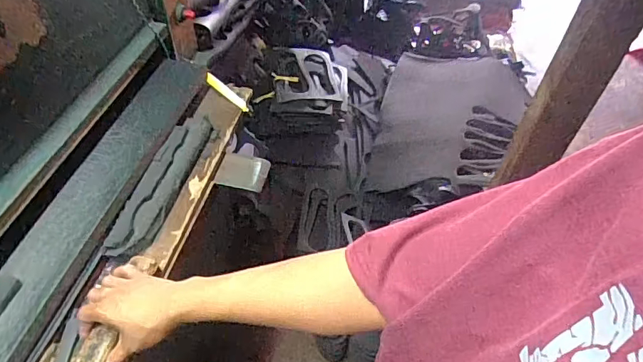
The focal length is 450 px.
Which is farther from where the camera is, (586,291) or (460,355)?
(460,355)

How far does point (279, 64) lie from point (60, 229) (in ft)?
4.715

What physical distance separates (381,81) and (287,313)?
1.875 metres

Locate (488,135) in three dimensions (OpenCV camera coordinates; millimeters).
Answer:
(660, -179, 1775)

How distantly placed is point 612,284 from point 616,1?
29.44 inches

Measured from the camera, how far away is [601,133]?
2311mm

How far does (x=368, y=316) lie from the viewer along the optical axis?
411mm

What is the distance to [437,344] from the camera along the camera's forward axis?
1.188ft

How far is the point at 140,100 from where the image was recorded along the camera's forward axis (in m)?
0.769

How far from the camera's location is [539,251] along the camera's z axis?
0.293 meters

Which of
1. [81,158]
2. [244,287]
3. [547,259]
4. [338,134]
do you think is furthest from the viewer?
[338,134]

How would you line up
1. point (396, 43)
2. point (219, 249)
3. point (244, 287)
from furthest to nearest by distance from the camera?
point (396, 43), point (219, 249), point (244, 287)

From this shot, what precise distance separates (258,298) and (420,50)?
202.5 centimetres

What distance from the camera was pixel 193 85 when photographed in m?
0.865

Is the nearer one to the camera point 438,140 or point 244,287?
point 244,287

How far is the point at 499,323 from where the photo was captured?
323 millimetres

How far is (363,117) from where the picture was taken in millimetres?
1893

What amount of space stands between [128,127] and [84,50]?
5.13 inches

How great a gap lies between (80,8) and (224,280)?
457mm

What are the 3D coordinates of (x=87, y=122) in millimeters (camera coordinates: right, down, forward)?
(-350, -88, 672)

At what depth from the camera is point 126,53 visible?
74.6cm

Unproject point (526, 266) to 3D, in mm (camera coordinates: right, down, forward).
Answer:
(136, 57, 299)

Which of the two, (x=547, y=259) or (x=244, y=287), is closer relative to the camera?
(x=547, y=259)
